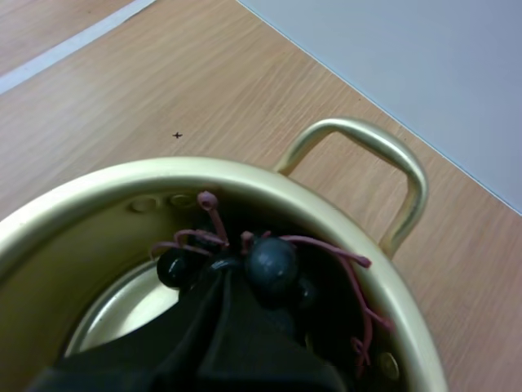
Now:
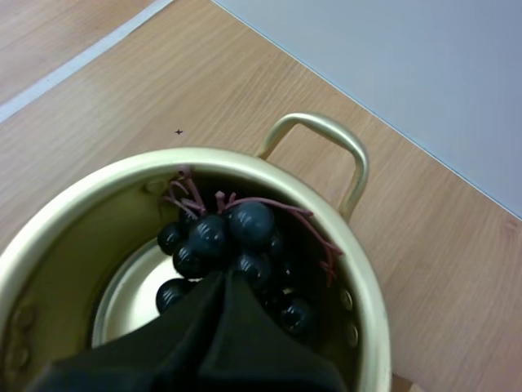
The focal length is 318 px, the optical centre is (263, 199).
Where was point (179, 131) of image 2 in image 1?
[177, 135]
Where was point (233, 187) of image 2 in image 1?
[246, 209]
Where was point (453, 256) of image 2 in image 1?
[497, 296]
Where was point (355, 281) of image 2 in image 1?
[408, 347]
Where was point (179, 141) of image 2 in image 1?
[177, 147]
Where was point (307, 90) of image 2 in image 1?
[327, 93]
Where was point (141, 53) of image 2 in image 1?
[138, 43]
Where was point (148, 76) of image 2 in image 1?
[145, 69]
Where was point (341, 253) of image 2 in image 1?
[389, 307]
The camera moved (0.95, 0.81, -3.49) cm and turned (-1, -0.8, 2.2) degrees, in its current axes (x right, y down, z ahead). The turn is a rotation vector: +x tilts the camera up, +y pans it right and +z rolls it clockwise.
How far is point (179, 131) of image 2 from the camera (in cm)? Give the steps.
Match in image 1: (177, 135)
Lens distortion: small
Corrected for the turn = (177, 135) rotated by (1, 0.8, -2.2) degrees = (179, 133)
Parallax in y = 133 - 131 = 2 px, too small to triangulate
Depth by eye ≈ 23.6 cm
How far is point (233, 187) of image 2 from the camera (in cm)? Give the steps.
Match in image 1: (246, 209)
Lens distortion: small
Corrected for the turn = (246, 209) rotated by (1, 0.8, -2.2) degrees = (251, 204)
Parallax in x = 251 - 233 = 18 px
Pixels from centre = 251 - 263 = -12 px
Depth = (focal length · move right - pixels from centre · move ahead) / parallax = (318 · 0.95 - (-12) · (-3.49)) / 18 = (302.1 - 41.88) / 18 = 260.22 / 18 = 14.5 cm
